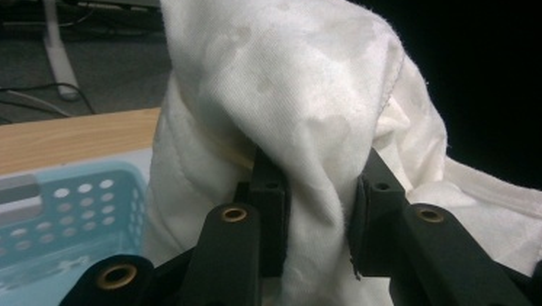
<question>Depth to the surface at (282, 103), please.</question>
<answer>8 centimetres.</answer>
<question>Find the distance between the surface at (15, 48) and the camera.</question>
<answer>143 centimetres.</answer>
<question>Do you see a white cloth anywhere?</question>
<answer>Yep.</answer>
